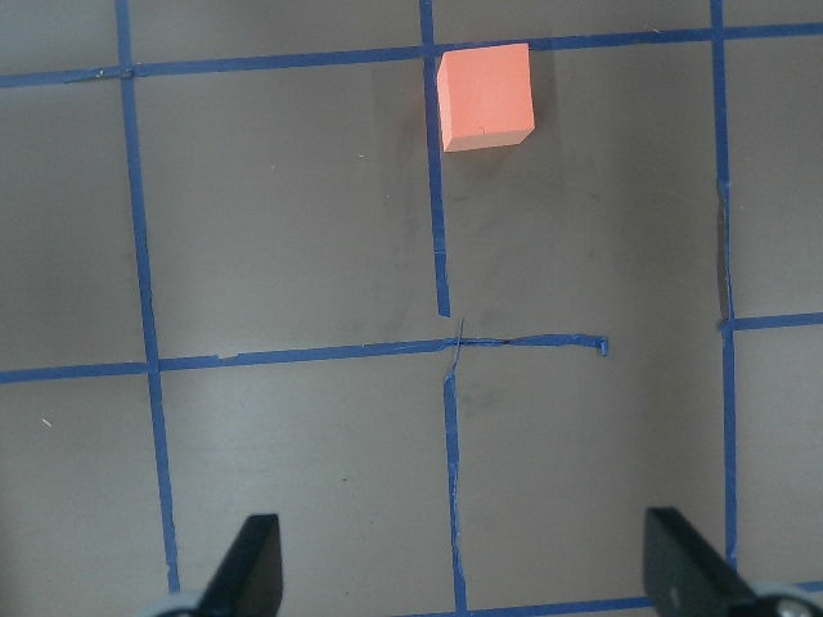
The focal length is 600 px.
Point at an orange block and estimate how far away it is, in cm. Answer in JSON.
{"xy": [485, 98], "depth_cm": 42.9}
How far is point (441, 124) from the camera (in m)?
0.482
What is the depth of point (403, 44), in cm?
48.2
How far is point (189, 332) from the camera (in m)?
0.496
